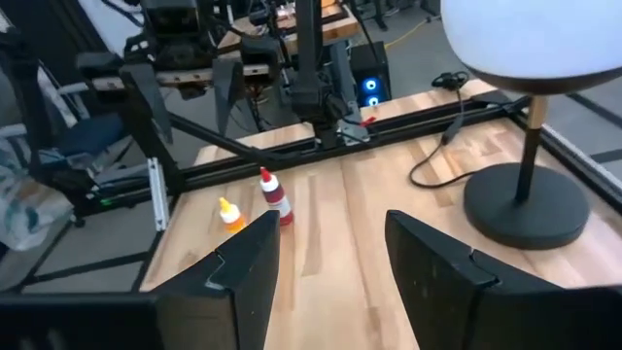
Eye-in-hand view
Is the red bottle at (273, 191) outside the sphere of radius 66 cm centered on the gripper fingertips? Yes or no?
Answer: No.
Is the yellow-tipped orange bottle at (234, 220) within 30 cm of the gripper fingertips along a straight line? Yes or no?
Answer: No.
